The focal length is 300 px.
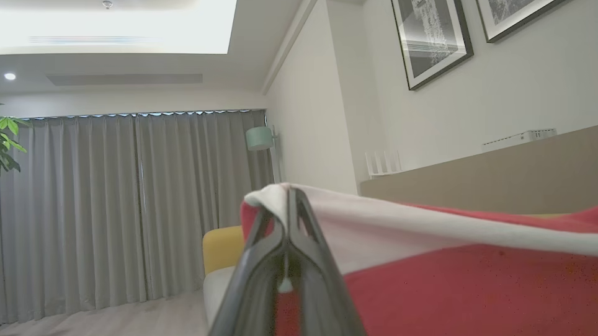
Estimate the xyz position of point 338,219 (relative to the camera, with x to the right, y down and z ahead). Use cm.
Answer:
(1.4, 1.9, 11.1)

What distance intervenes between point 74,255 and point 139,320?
116.9cm

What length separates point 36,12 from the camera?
213.3 centimetres

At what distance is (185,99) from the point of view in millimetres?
3590

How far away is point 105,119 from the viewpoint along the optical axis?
3282 mm

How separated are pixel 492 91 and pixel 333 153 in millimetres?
1061

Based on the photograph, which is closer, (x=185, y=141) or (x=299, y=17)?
(x=299, y=17)

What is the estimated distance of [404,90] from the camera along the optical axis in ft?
6.082

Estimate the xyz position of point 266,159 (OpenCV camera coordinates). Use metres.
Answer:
(-0.411, -0.105, 3.832)

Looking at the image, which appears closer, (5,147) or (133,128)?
(5,147)

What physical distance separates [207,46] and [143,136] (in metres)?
1.333

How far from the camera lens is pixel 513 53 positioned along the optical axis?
1.238m

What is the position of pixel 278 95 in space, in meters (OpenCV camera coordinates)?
(-0.222, -0.802, 3.351)

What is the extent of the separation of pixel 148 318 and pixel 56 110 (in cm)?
243.7

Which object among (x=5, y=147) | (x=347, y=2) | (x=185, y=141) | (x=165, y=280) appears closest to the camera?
(x=347, y=2)

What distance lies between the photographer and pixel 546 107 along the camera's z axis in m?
1.138

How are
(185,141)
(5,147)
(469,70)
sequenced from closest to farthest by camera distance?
1. (469,70)
2. (5,147)
3. (185,141)

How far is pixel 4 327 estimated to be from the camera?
2521mm

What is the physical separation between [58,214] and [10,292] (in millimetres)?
859

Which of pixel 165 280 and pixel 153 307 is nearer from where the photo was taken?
pixel 153 307

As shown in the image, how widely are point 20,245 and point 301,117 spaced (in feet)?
10.059

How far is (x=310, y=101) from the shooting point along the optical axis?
2510mm

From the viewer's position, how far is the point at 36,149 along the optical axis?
9.854 ft
